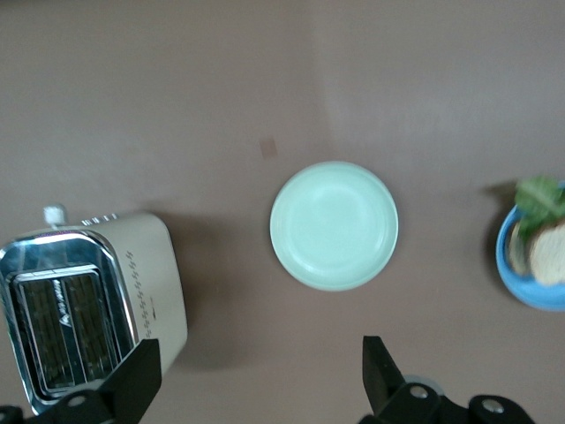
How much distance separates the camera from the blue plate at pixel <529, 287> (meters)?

About 0.546 meters.

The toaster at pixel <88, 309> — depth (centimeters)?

Its depth is about 41.7 centimeters.

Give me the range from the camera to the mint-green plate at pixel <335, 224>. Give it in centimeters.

55.0 centimeters, roughly.

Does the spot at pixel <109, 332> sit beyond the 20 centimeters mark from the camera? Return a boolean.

True

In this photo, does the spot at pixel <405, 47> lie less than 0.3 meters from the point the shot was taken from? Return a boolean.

False

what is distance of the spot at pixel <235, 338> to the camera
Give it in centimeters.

It's roughly 59.2 centimeters from the lens.

